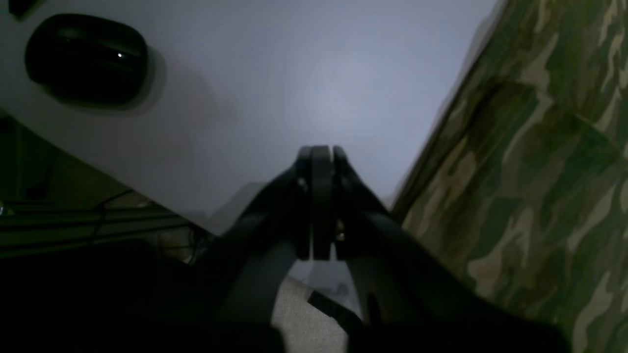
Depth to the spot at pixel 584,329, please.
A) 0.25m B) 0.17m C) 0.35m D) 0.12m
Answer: B)
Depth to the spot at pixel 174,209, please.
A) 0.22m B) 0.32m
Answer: A)
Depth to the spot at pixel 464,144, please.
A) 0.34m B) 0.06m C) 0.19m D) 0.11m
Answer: C)
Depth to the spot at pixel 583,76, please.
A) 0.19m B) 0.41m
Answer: A)
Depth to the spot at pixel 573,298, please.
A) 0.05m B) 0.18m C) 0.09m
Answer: B)
